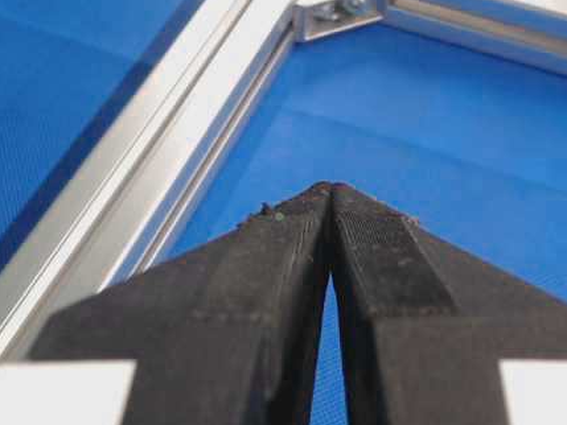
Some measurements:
Judging by eye, the spot at x=476, y=209 is 0.288 meters from the camera.
Out of the spot at x=143, y=111 and the spot at x=475, y=317, the one further from the camera is the spot at x=143, y=111.
The camera depth at the spot at x=172, y=115 is 0.294 meters.
The photo places the spot at x=324, y=417 at a depth of 0.239 meters.
Seen from the camera, the spot at x=323, y=399 lies at a depth of 0.242 meters.
The real-world distance between the spot at x=323, y=399 and the spot at x=476, y=209 is approximately 0.090 meters.
From the viewpoint of this photo, the spot at x=324, y=95 is 0.319 meters away.
